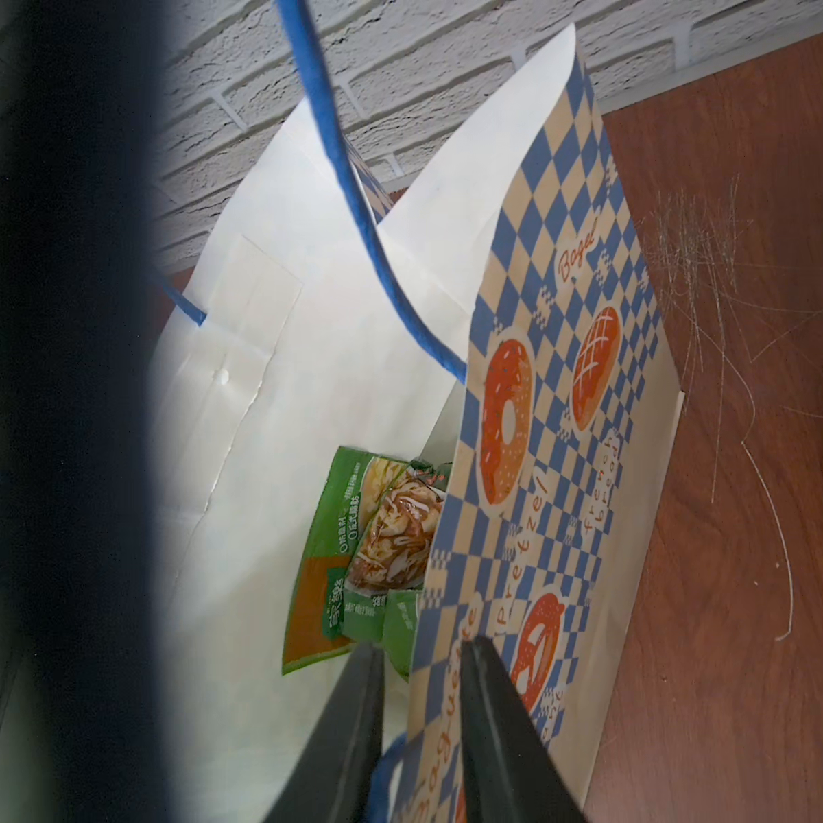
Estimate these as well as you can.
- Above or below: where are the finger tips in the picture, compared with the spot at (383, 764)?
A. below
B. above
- B
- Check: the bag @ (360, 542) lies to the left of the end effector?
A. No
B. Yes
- B
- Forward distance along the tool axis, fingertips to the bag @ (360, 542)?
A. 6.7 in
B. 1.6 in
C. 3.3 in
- A
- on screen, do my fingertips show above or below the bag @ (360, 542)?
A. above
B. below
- B
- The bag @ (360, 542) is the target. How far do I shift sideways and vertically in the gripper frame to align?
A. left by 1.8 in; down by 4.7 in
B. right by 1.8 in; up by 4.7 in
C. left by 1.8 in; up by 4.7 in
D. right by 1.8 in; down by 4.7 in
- A
